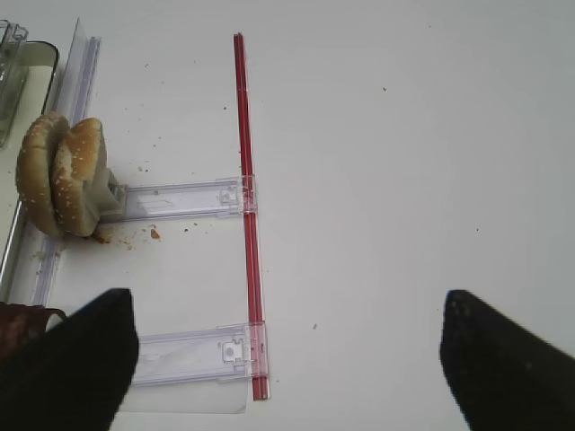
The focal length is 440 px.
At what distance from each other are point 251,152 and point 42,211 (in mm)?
186

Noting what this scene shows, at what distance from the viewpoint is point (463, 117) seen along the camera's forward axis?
45.8cm

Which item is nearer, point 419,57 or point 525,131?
point 525,131

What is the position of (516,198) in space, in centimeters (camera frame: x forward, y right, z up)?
(40.5, 20.7, 0.3)

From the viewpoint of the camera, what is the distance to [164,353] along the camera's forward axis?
1.055ft

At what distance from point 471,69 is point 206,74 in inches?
11.68

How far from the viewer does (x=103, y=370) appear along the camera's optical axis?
0.331 feet

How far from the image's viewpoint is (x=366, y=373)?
0.318m

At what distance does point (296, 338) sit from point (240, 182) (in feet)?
0.495

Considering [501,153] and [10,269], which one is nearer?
[10,269]

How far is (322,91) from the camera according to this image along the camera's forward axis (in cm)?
47.4

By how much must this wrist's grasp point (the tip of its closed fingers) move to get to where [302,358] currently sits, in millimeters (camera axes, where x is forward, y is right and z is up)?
(203, 9, -82)

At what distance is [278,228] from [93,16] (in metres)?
0.365

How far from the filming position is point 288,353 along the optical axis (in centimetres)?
32.4

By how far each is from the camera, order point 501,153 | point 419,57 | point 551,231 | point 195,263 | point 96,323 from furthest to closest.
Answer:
point 419,57
point 501,153
point 551,231
point 195,263
point 96,323

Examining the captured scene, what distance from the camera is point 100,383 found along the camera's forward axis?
99mm

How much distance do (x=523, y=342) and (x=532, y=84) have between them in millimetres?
481

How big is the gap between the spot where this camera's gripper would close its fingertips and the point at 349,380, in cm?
22.1

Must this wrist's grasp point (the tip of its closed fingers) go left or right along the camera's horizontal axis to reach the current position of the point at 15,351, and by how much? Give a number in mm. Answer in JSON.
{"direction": "left", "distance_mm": 162}

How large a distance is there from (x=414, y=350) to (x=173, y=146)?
0.921 feet

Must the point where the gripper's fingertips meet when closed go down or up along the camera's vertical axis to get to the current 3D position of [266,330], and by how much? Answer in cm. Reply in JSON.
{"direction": "down", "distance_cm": 6.5}

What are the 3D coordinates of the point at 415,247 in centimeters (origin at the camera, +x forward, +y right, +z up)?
(37.4, 10.7, -3.9)

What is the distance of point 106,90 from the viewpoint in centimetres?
46.5

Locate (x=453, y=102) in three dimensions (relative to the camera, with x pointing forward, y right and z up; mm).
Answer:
(469, 174, 106)

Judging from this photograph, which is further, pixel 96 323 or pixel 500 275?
pixel 500 275

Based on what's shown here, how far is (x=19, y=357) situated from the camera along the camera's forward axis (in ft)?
0.272

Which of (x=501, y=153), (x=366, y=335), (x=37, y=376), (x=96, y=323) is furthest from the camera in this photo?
(x=501, y=153)
